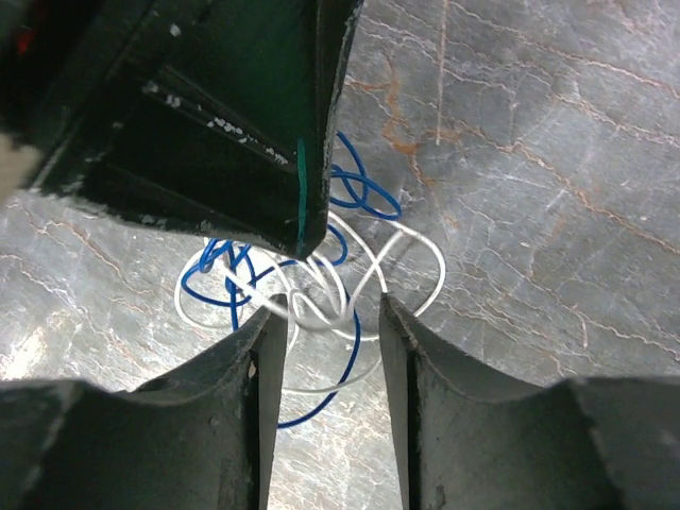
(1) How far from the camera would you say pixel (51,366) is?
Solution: 0.221 meters
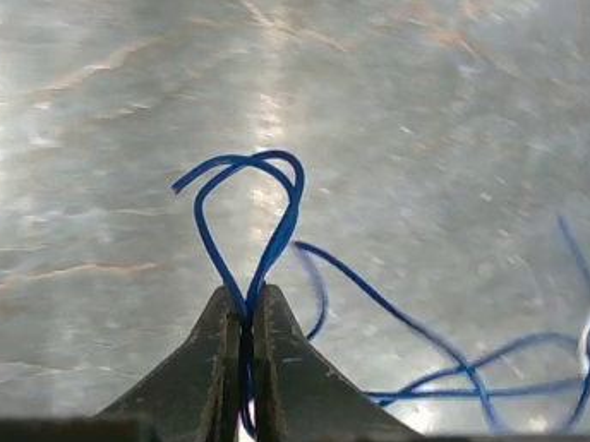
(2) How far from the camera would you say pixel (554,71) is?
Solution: 0.330 meters
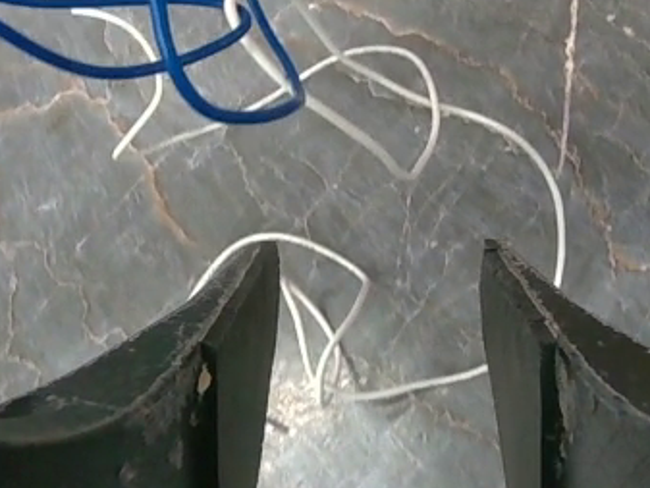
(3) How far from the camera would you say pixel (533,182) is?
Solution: 0.214 meters
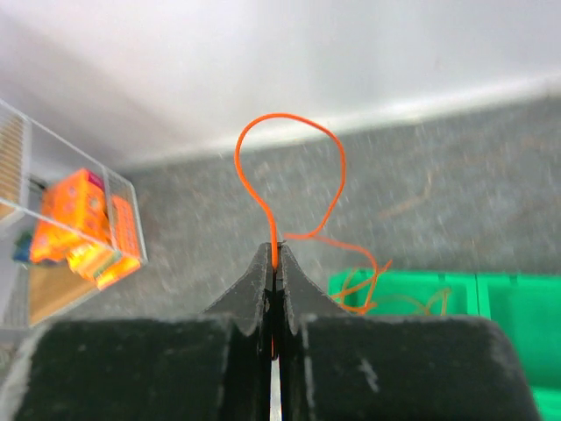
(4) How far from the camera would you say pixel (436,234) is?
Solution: 0.488 meters
